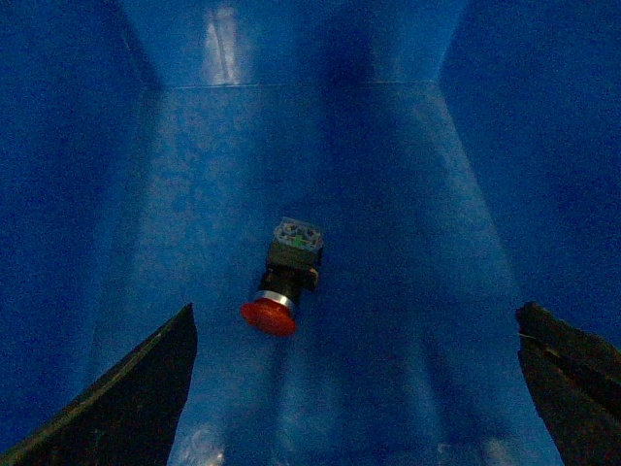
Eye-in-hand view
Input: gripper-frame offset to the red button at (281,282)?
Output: Left 32 mm; down 84 mm; forward 134 mm.
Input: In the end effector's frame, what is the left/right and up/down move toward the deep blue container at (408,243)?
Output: Right 64 mm; down 92 mm.
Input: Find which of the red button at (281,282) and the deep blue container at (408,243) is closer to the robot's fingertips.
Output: The red button.
